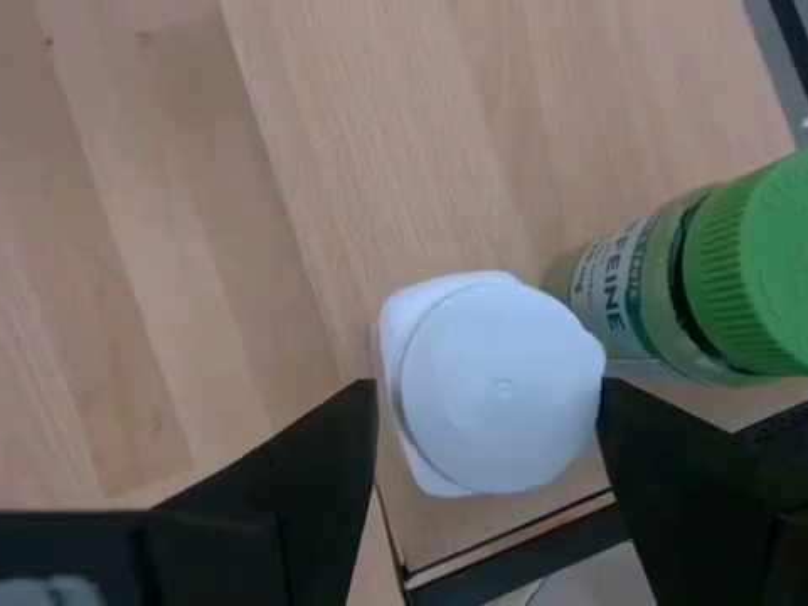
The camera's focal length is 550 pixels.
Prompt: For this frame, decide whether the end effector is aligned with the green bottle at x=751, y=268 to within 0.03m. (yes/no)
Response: No

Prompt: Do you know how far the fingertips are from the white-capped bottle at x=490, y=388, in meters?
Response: ~0.010m

